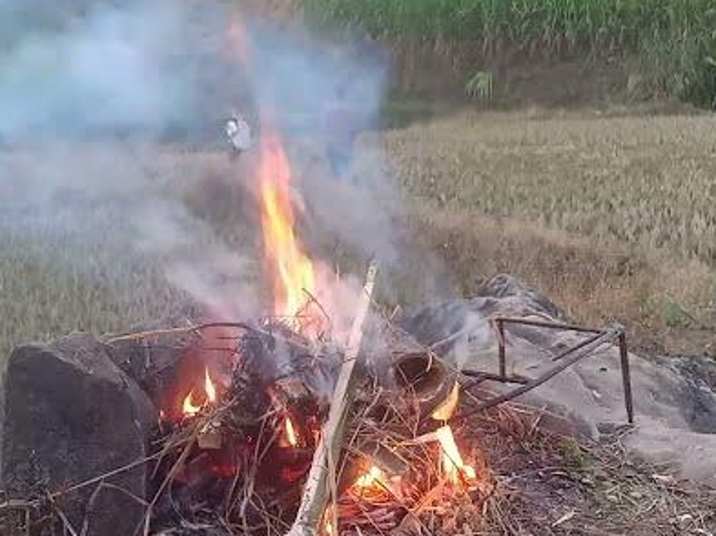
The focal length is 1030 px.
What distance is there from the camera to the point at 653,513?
3.49m

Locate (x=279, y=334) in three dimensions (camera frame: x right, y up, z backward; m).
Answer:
(-0.28, -0.23, -3.61)

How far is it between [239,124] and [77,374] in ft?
5.73

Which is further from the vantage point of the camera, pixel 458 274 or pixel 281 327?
pixel 458 274

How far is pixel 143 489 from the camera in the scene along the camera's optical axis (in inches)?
127

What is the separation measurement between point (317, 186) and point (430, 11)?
3.16ft

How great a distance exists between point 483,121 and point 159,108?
60.1 inches

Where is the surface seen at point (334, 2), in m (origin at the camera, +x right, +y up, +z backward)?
(-0.11, 1.21, -4.67)

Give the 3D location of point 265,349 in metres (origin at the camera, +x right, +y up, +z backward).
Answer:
(-0.32, -0.28, -3.51)

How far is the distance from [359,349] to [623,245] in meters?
2.06

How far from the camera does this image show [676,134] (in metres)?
4.99

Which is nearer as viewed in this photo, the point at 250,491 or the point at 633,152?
the point at 250,491

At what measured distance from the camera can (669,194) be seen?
5020 millimetres

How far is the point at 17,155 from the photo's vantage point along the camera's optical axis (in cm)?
435

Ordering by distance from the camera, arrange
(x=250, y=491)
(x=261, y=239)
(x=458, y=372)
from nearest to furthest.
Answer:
(x=250, y=491) → (x=458, y=372) → (x=261, y=239)

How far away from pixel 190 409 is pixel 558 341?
6.62 ft

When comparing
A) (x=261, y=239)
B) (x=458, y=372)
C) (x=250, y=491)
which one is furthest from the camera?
(x=261, y=239)

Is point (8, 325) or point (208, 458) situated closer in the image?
point (208, 458)

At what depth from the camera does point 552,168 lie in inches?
197

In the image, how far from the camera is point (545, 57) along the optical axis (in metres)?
4.93

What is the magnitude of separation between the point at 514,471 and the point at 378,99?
191 cm

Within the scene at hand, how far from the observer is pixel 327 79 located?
4.70 meters

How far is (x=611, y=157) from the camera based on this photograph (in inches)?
195
